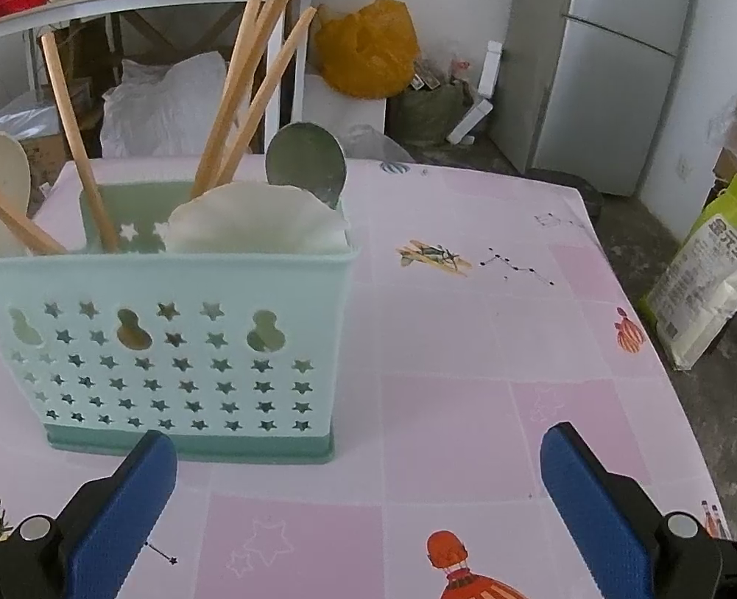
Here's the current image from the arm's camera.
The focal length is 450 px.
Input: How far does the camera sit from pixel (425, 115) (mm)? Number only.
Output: 1859
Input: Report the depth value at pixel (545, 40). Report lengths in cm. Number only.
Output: 152.5
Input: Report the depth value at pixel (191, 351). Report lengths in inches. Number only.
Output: 7.4
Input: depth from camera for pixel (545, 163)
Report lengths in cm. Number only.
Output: 174.4
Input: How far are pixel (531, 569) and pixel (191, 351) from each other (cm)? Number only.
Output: 21.2
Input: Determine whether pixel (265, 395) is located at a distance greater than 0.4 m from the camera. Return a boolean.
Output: false
